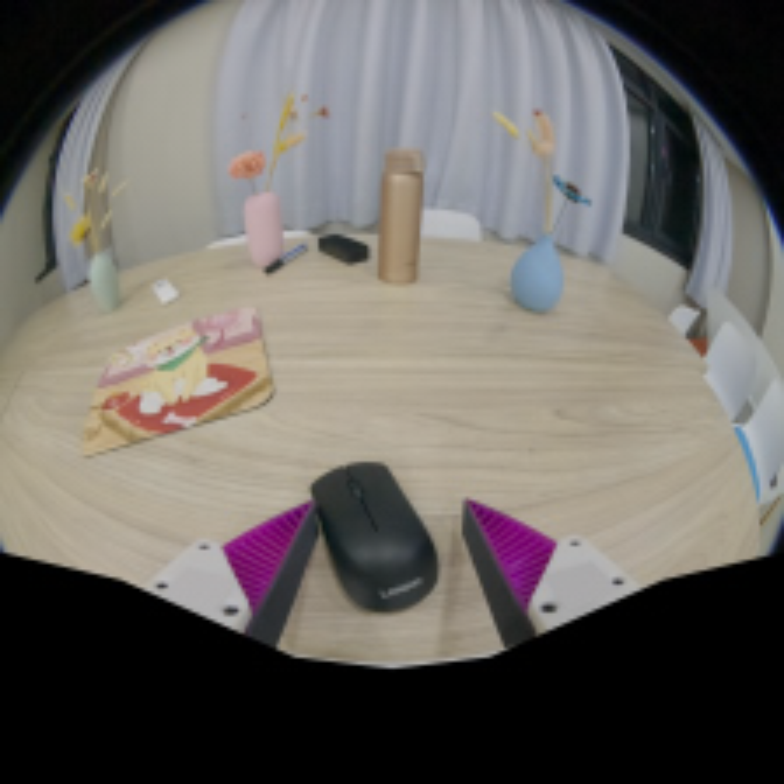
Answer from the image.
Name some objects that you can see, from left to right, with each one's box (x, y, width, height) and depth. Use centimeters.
cartoon mouse pad: [84, 308, 189, 147]; 29.8 cm
small white object: [147, 539, 105, 91]; 7.0 cm
small white object: [154, 280, 24, 24]; 44.6 cm
pink vase: [245, 192, 39, 74]; 46.3 cm
black computer mouse: [312, 462, 126, 150]; 13.8 cm
black case: [318, 234, 50, 28]; 50.9 cm
gold bottle: [378, 150, 46, 134]; 34.0 cm
white chair: [420, 210, 63, 32]; 99.4 cm
blue vase: [511, 234, 53, 78]; 38.9 cm
small white object: [528, 536, 112, 98]; 6.9 cm

